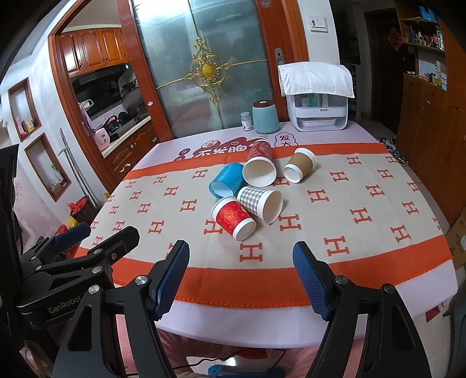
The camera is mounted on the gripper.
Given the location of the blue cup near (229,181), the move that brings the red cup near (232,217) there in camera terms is 1.3 cm to the left, 8.2 cm up and 9.8 cm forward.
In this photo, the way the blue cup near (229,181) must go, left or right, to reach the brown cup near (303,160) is right.
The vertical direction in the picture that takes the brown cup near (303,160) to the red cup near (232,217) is down.
